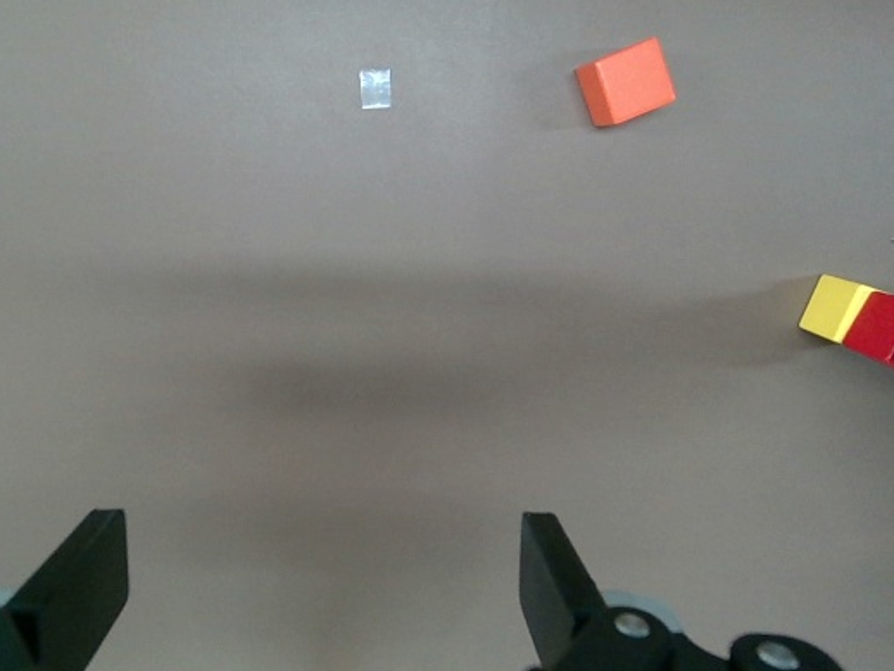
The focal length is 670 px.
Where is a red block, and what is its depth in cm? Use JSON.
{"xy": [625, 85], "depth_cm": 49.3}
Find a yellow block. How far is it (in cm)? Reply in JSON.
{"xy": [836, 302], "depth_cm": 54.0}
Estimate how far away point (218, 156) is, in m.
0.547
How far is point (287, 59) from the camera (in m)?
0.533
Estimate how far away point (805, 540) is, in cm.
61.2
